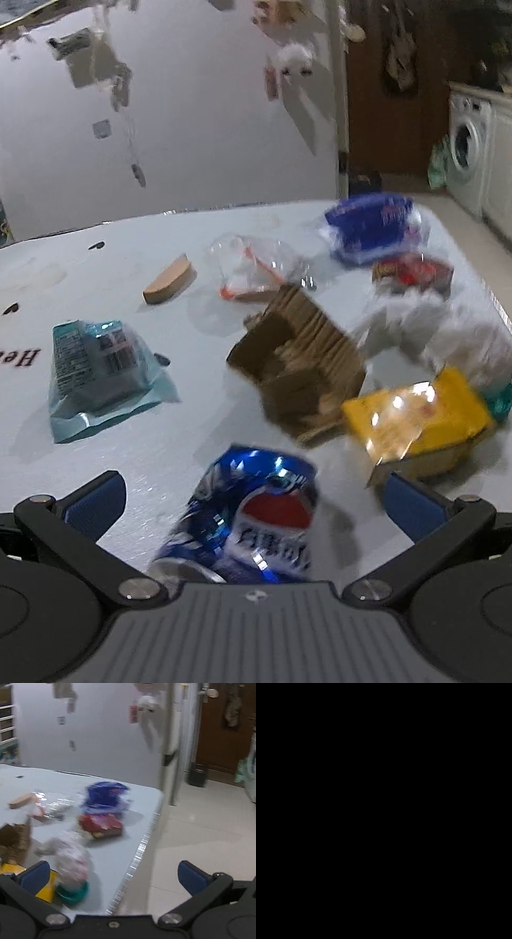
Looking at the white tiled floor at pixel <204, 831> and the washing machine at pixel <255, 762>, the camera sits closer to the white tiled floor.
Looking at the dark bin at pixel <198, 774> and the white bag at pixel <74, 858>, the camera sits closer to the white bag.
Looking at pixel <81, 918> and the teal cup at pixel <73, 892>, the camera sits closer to pixel <81, 918>.
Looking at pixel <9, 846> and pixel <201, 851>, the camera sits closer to pixel <9, 846>.
